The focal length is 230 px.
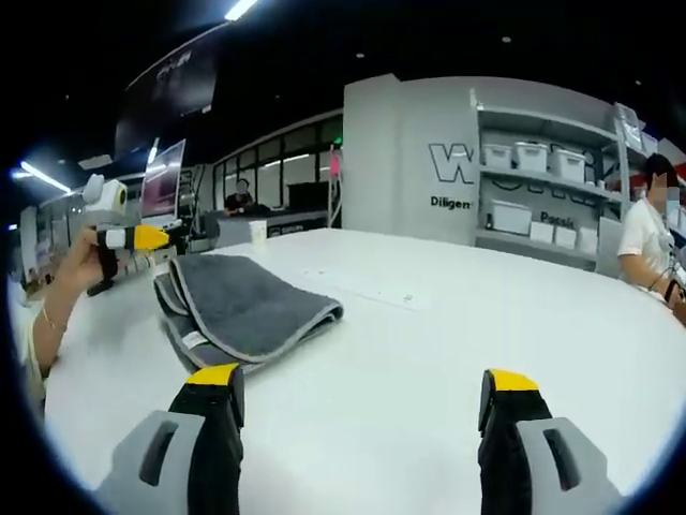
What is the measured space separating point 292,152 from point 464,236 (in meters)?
3.460

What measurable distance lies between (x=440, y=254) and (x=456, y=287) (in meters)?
0.284

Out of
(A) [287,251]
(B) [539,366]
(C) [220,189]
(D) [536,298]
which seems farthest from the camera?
(C) [220,189]

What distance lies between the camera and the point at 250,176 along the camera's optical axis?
467.4 cm

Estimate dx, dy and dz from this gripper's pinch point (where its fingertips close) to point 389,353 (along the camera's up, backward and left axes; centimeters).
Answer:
(-4.0, -11.1, -2.7)

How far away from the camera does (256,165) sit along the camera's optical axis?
4484 mm

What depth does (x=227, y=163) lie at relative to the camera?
5.004m

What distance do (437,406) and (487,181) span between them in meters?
2.515

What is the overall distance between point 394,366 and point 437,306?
0.166 metres

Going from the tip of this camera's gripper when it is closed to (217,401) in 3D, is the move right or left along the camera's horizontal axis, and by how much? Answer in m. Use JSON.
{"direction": "left", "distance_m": 0.065}

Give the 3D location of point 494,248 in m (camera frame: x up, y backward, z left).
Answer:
(0.210, -2.107, -1.496)

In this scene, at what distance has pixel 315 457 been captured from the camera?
0.116 metres

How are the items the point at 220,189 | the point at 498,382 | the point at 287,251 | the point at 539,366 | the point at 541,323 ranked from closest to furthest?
the point at 498,382 → the point at 539,366 → the point at 541,323 → the point at 287,251 → the point at 220,189

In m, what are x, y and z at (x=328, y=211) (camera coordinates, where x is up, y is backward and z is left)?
(0.726, -2.871, 0.344)

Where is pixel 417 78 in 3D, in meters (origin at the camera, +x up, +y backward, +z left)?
(2.359, -2.022, -0.777)

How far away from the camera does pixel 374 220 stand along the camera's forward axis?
8.930ft

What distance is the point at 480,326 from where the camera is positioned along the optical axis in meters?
0.282

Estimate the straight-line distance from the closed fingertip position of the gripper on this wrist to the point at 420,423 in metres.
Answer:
0.082

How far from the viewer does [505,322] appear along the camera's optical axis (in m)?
0.285

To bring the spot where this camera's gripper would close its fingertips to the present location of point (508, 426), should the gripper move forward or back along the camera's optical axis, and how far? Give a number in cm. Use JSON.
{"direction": "back", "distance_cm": 7.1}

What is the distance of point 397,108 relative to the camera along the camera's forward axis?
222.1 centimetres

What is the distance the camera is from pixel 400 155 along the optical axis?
2.450 meters

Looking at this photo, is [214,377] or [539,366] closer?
[214,377]

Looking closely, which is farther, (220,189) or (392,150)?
(220,189)

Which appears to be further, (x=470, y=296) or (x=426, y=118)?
(x=426, y=118)

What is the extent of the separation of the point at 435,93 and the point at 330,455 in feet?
10.031

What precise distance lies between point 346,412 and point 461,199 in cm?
255.5
